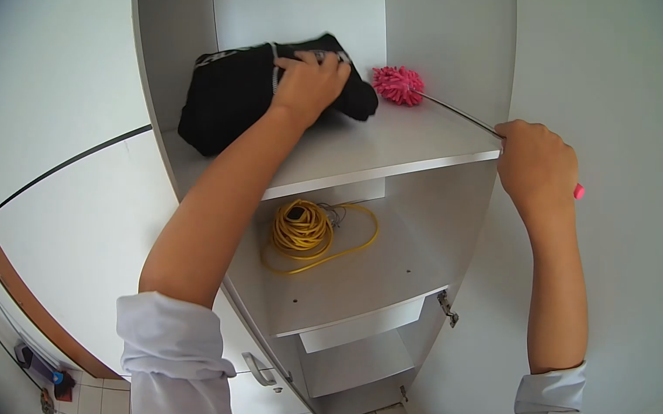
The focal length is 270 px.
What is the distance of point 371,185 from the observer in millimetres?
798

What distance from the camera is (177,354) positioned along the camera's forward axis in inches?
4.89

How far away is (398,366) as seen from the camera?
0.820 m

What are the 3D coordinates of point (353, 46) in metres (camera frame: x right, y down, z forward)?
(0.047, -0.379, 0.549)

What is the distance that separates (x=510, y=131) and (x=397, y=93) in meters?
0.318

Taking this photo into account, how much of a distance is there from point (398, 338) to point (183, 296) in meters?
0.889

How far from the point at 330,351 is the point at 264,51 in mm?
879

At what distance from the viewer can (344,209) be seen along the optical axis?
71.9 centimetres

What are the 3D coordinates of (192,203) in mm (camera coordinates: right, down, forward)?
(-106, -3, 183)

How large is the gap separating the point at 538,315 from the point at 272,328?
0.440 meters

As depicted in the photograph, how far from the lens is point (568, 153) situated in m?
0.157

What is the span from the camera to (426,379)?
2.177 ft

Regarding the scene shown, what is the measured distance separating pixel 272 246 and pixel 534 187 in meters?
0.581

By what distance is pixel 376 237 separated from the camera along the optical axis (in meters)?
0.662

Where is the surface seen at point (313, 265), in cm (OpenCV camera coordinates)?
(-4.1, 13.2, 60.2)

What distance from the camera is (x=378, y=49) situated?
1.819ft

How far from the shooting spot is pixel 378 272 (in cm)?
56.5
